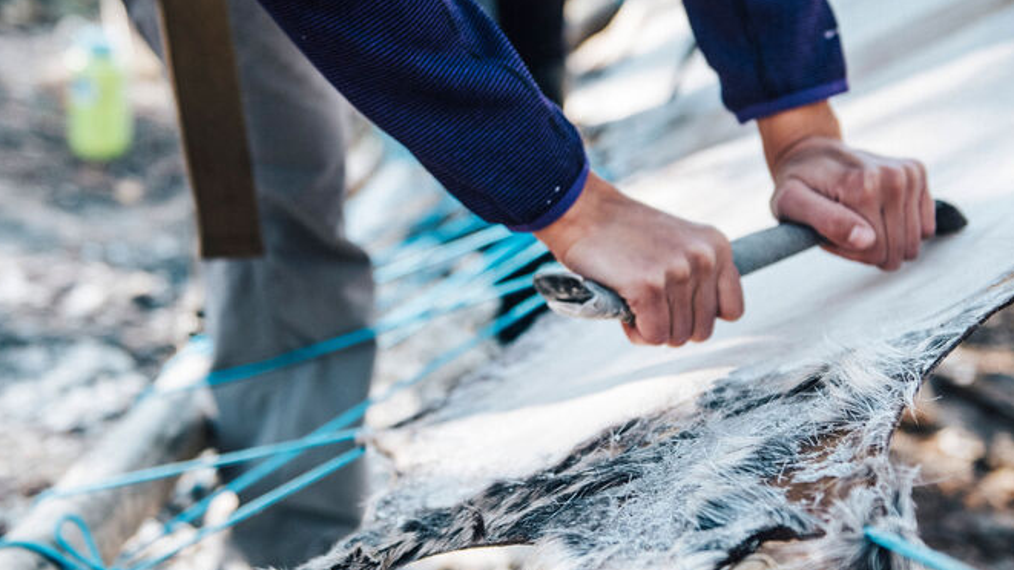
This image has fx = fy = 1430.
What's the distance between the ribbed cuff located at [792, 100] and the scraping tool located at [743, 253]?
0.7 feet

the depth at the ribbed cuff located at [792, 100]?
4.2 feet

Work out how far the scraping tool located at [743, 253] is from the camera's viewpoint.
3.8 feet

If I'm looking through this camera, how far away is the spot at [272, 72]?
5.2 feet

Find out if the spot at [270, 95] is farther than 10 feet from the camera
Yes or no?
no

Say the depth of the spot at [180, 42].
4.9 feet

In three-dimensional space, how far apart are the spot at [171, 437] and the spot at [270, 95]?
1.4 feet

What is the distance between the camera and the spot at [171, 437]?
5.7 feet

